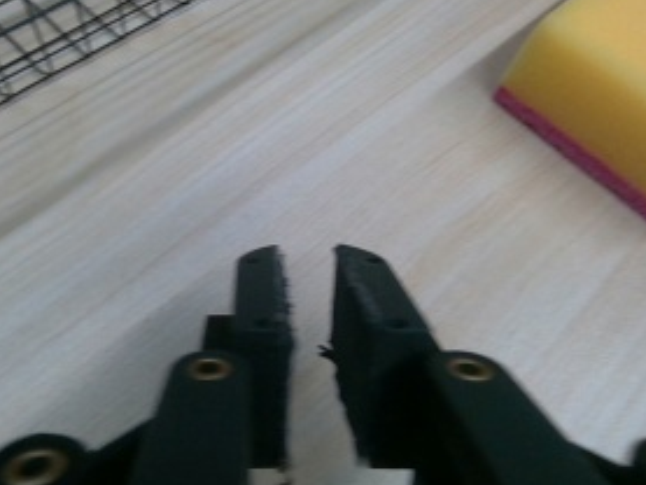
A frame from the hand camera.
How far from the camera would you say the spot at pixel (x=241, y=211) is? A rough figure will do. Write numbers in words.
Answer: Fourteen centimetres
How long would a straight line from the spot at pixel (x=222, y=385) to the sponge located at (x=644, y=89) be? A rough figure will do. Write numbers in words.
Answer: Fourteen centimetres
For this photo, is the spot at pixel (x=544, y=222) or the spot at pixel (x=66, y=176) closer to the camera?
Answer: The spot at pixel (x=66, y=176)
